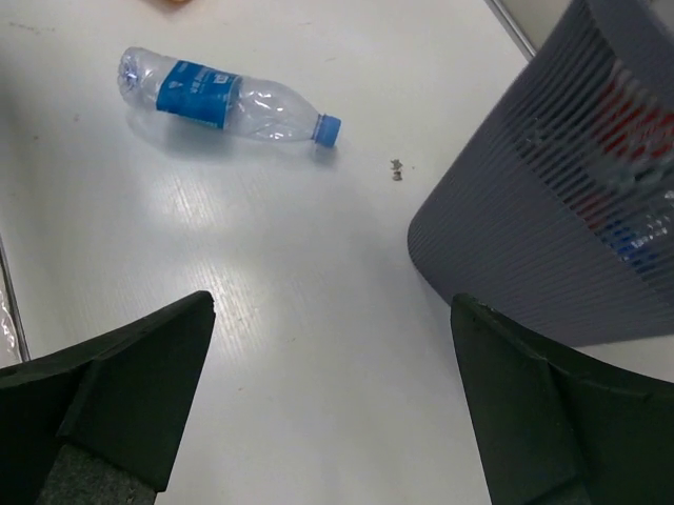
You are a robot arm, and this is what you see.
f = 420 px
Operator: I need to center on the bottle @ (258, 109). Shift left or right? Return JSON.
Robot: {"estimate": "left"}
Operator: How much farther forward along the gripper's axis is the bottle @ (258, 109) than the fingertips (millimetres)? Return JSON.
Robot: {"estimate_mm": 292}
